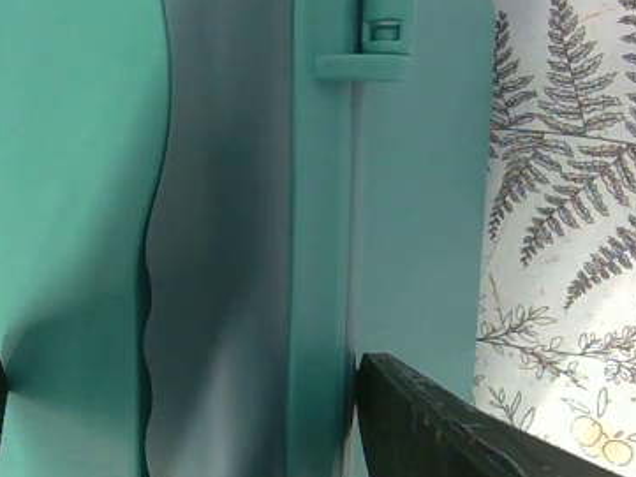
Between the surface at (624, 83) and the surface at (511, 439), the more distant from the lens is the surface at (624, 83).
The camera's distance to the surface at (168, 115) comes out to 4.6 in.
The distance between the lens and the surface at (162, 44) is 4.6 in.
